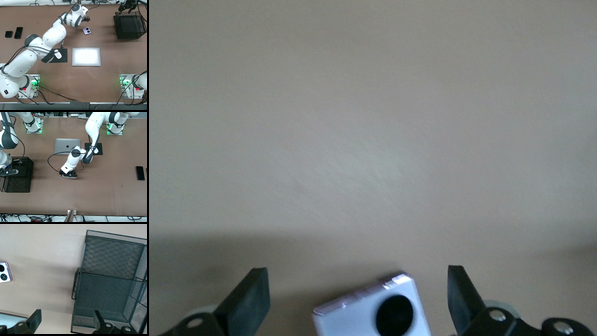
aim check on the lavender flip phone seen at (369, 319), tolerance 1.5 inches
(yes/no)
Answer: No
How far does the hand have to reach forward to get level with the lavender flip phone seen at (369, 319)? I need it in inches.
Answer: 1.9 inches
